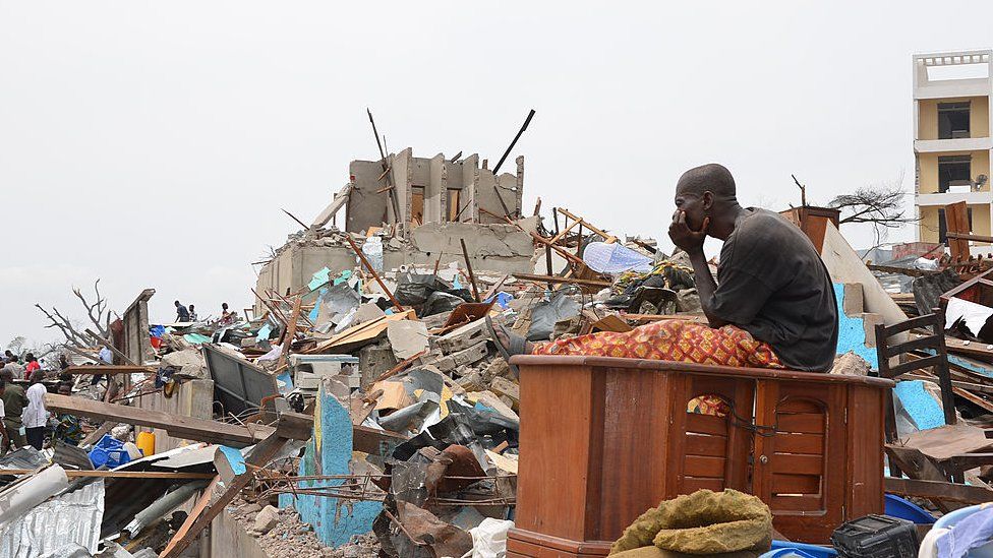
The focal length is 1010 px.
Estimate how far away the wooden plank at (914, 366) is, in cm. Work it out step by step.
Endpoints: (888, 368), (948, 365)
True size ≈ 40.1 cm
Apparent size = √((948 − 888)² + (368 − 365)²) = 60 px
Distance = focal length × true size / apparent size = 1010 × 40.1 / 60 = 675.0 cm
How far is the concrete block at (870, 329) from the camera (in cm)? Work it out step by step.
Endpoints: (869, 312), (874, 347)
True size ≈ 33.1 cm
Apparent size = √((874 − 869)² + (347 − 312)²) = 35 px
Distance = focal length × true size / apparent size = 1010 × 33.1 / 35 = 955.2 cm
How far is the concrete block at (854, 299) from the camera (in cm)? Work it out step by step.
Endpoints: (853, 283), (853, 316)
True size ≈ 32.0 cm
Apparent size = 316 − 283 = 33 px
Distance = focal length × true size / apparent size = 1010 × 32.0 / 33 = 979.4 cm
